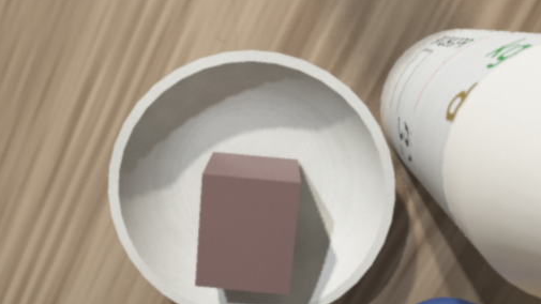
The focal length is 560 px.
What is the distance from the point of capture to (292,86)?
6.70 inches

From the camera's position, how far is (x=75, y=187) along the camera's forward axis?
0.190 meters

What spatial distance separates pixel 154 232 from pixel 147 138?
0.104ft

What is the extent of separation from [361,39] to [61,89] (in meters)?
0.098

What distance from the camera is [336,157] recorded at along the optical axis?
0.591 ft

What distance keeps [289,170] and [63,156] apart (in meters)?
0.078

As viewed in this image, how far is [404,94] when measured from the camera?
5.96 inches

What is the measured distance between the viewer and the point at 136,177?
0.577ft

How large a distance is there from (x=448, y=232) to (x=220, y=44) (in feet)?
0.327

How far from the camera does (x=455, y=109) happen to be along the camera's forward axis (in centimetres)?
11.0

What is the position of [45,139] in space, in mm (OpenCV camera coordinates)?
(-75, -4, 186)

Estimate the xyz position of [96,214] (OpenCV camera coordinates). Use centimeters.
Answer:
(-6.0, 2.2, 19.2)

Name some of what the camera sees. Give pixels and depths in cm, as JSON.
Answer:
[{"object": "bottle", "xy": [514, 151], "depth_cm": 9.0}, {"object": "block", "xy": [248, 223], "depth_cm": 15.8}, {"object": "bowl", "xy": [258, 124], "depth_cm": 18.0}]

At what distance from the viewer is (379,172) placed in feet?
0.556

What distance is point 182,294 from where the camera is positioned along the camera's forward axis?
179 millimetres
